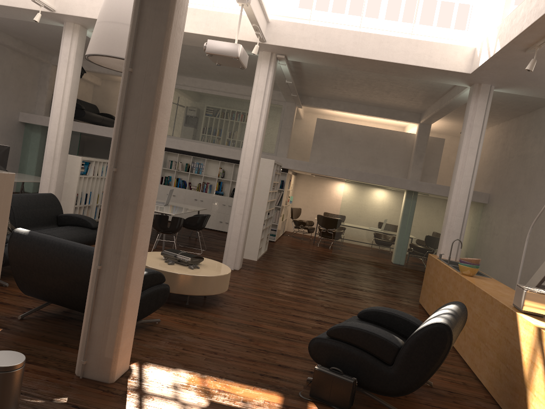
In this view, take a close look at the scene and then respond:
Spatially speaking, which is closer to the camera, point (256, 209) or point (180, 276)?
point (180, 276)

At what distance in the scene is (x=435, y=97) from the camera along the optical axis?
535 inches

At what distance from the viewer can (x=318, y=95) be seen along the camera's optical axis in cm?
1643

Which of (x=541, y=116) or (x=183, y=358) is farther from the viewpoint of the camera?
(x=541, y=116)

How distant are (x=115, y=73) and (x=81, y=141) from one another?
17.8 feet

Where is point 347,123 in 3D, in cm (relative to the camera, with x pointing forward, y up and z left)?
(1727, 295, -274)

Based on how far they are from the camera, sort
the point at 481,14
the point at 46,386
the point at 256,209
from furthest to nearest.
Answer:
the point at 256,209
the point at 481,14
the point at 46,386

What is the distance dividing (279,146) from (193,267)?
396 inches

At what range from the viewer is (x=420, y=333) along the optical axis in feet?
15.7

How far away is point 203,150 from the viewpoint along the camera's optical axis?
16482mm

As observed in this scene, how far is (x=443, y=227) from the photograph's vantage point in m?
10.5

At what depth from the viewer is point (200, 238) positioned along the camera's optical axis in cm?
1467

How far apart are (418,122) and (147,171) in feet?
45.1

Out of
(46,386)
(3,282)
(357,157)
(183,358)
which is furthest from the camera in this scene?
(357,157)

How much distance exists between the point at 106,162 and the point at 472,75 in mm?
9744

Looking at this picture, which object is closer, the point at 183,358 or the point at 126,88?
the point at 126,88

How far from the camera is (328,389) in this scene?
5.00m

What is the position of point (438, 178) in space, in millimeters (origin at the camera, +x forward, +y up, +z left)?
(20228, 1129, -7105)

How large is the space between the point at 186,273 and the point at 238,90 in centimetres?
1118

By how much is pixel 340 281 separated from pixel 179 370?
7089mm

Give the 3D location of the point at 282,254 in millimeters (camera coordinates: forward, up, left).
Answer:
(14394, -1518, -300)

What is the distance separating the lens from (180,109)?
1762 cm

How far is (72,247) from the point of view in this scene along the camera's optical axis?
17.4 ft
